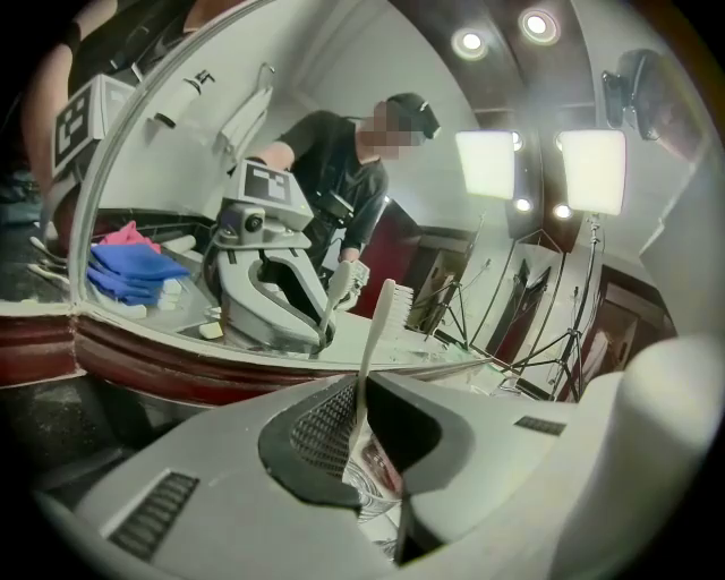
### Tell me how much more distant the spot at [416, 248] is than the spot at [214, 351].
2.053 m more distance.

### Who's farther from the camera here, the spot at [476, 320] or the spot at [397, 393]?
The spot at [476, 320] is deeper.

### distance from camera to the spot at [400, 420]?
The depth is 0.065 m.

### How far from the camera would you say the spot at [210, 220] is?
About 0.996 m.

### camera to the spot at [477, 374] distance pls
0.484 m.

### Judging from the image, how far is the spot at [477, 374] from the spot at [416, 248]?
roughly 1.858 m

